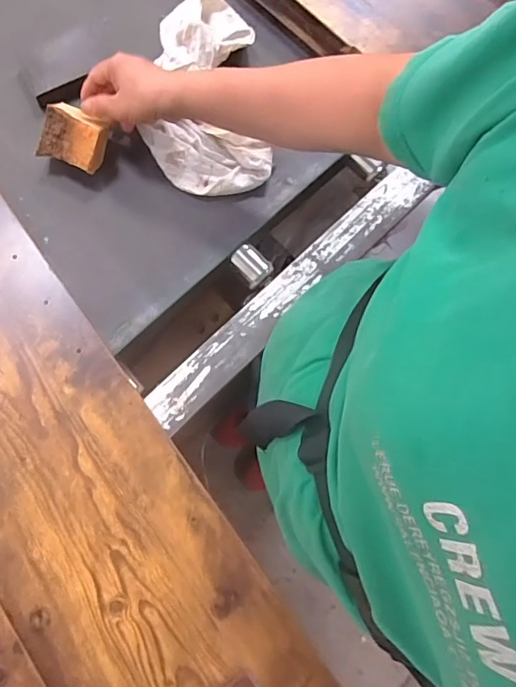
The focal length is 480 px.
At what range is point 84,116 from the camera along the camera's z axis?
1.600 feet

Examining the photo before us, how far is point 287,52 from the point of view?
577 mm

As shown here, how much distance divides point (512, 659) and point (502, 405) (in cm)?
9.7

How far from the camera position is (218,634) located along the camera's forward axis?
0.477 meters

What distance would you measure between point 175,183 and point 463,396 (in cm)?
40.9

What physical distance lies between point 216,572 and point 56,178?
17.63 inches

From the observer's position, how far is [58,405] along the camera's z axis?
47.3cm

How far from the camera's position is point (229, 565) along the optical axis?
48.3cm

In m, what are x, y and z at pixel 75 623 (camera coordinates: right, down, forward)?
(-0.177, 0.253, 0.453)

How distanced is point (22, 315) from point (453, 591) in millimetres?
423

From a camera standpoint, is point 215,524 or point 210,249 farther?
point 210,249

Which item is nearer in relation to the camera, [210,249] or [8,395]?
[8,395]

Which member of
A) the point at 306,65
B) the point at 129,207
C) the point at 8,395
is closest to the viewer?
the point at 306,65

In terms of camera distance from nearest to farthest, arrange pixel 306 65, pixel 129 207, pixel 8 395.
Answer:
pixel 306 65
pixel 8 395
pixel 129 207

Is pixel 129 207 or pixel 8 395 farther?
pixel 129 207

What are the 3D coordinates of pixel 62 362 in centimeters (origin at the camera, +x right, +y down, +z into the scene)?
(-20.9, 1.8, 47.5)

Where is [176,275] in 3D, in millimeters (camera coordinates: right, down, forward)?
(-98, -80, 521)

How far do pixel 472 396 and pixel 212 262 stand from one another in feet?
1.175

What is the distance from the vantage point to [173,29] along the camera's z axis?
49.5cm

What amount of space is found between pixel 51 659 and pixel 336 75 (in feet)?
1.858

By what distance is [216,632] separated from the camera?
1.567ft

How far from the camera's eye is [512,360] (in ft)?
0.701

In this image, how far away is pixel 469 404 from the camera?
225mm
